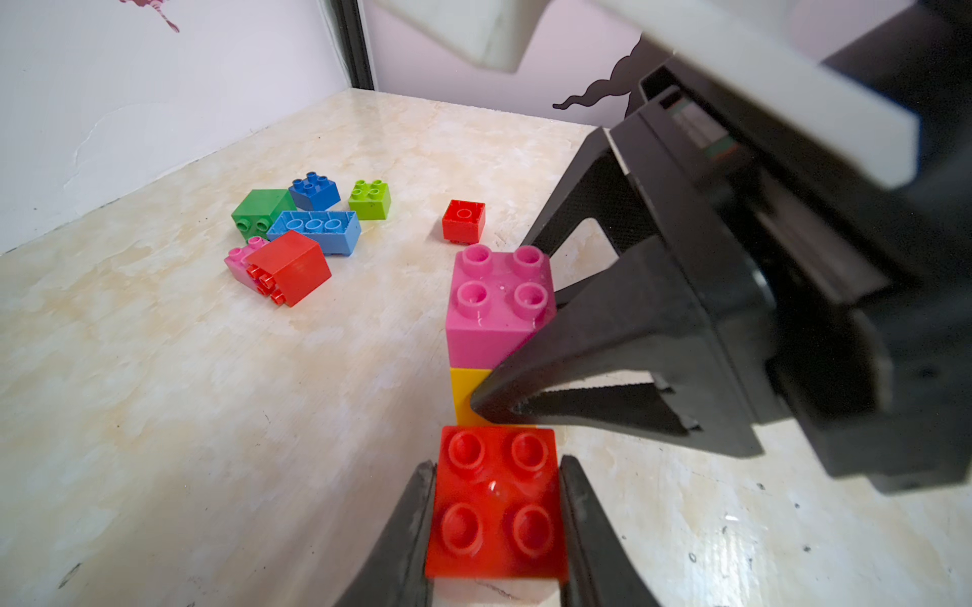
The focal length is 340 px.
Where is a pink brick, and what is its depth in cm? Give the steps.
Pixel: (498, 300)
Edge pixels: (499, 364), (503, 252)
Span in pixels = sqrt((503 - 499)**2 + (364 - 252)**2) = 112 px
True span ~ 3.4 cm
Depth = focal length * true span / span in pixels = 340 * 3.4 / 112 = 10.3 cm
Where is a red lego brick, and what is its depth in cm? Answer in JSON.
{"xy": [497, 504], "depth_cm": 8.2}
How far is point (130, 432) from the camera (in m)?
0.186
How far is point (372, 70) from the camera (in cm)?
65.4
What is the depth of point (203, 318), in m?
0.241
